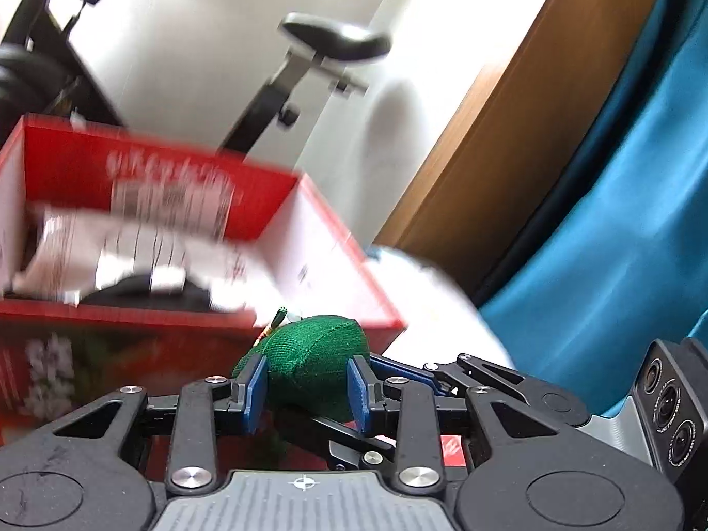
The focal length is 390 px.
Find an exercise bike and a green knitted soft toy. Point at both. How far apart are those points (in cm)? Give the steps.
Exercise bike: at (265, 110), depth ≈ 79.4 cm
Green knitted soft toy: at (317, 363), depth ≈ 13.7 cm
Difference in the image plane ≈ 39.8 cm
Depth difference = 79.4 − 13.7 = 65.7 cm
Straight-line distance = √(difference in the image plane² + depth difference²) = √(39.8² + 65.7²) = 76.8 cm
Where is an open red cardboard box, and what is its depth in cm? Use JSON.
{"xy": [168, 322], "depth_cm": 18.1}
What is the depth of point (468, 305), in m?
0.666
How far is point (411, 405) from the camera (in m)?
0.085
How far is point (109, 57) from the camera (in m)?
0.822
